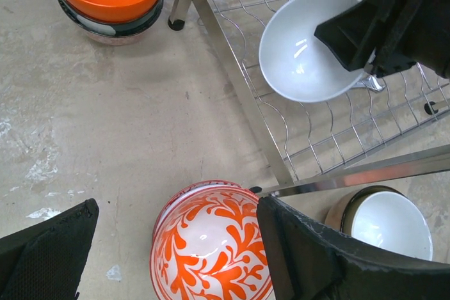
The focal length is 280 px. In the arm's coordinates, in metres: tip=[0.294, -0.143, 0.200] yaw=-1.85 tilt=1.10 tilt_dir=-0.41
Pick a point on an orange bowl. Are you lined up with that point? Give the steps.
Orange bowl: at (103, 14)
Where the gripper would land, going straight down: (159, 211)
Offset right in the image ≈ -0.061 m
Offset up in the image ≈ 0.181 m
Image right, in the arm's axes = (cos(yaw), sin(yaw)) = (cos(-1.85), sin(-1.85)) = (-0.276, -0.961)
Image up, in the arm's axes = (-sin(yaw), cos(yaw)) = (0.961, -0.276)
Move = offset right * image right + offset up * image up = -0.061 * (-0.276, -0.961) + 0.181 * (0.961, -0.276) = (0.191, 0.009) m
New position = tip + move = (0.294, -0.143) + (0.191, 0.009) = (0.485, -0.134) m
Distance to move = sqrt(0.191^2 + 0.009^2) = 0.191 m
Lined up (within 0.02 m)? 0.191 >= 0.02, so no
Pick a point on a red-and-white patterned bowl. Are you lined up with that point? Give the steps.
Red-and-white patterned bowl: at (208, 265)
Where the gripper would land, going straight down: (159, 211)
Offset right in the image ≈ 0.052 m
Offset up in the image ≈ -0.050 m
Image right, in the arm's axes = (cos(yaw), sin(yaw)) = (cos(-1.85), sin(-1.85)) = (-0.276, -0.961)
Image up, in the arm's axes = (-sin(yaw), cos(yaw)) = (0.961, -0.276)
Move = offset right * image right + offset up * image up = 0.052 * (-0.276, -0.961) + (-0.050) * (0.961, -0.276) = (-0.062, -0.036) m
New position = tip + move = (0.294, -0.143) + (-0.062, -0.036) = (0.232, -0.179) m
Distance to move = sqrt((-0.062)^2 + (-0.036)^2) = 0.072 m
Lined up (within 0.02 m)? 0.072 >= 0.02, so no
